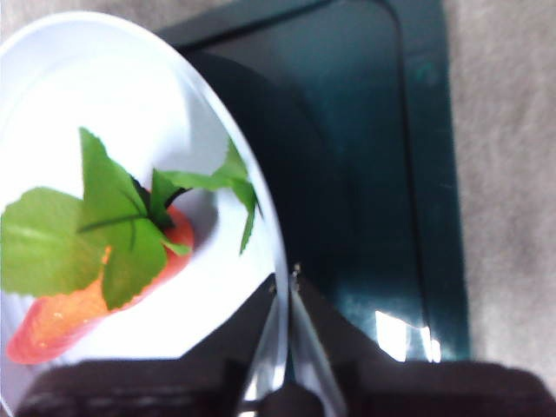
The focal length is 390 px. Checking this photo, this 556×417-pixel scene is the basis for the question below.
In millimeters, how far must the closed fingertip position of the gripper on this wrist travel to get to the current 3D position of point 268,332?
26

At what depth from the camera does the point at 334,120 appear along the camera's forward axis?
131 mm

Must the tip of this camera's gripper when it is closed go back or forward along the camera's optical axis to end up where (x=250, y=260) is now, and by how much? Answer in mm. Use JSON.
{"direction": "forward", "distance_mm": 24}

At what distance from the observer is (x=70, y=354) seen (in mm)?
204

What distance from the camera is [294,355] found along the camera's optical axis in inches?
4.69

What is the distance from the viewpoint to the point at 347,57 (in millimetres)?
126

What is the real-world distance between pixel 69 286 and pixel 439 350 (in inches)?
4.24

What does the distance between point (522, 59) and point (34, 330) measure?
0.681 feet

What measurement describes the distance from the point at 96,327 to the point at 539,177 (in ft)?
0.637

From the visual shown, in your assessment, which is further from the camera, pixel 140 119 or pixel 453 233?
pixel 140 119

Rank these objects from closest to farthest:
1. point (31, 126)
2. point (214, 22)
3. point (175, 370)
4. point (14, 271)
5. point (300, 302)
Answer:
point (175, 370) → point (14, 271) → point (300, 302) → point (214, 22) → point (31, 126)

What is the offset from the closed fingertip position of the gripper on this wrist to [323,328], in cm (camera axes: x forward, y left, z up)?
(-3.1, -0.8, 0.1)

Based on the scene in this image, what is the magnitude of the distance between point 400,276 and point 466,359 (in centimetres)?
3.1

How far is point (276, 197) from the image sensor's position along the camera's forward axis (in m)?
0.145

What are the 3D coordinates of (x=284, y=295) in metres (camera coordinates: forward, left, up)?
(0.116, 0.000, -0.026)

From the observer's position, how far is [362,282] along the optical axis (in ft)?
0.442

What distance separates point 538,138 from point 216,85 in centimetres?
10.8

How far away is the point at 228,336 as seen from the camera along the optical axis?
8.8 centimetres

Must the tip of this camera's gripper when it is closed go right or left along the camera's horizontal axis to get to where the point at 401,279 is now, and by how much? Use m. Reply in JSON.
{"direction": "right", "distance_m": 0.037}

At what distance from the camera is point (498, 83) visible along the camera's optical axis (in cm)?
11.2

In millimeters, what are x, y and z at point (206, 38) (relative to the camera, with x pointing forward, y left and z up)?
(147, 29, 63)

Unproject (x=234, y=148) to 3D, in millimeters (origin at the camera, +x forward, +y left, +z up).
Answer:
(119, 15, 18)

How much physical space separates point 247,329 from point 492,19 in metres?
0.107

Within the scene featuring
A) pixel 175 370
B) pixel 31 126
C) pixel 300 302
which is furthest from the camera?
pixel 31 126

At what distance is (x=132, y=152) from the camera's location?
0.166 metres

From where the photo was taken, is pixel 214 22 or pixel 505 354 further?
pixel 214 22

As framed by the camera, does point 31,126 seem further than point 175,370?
Yes
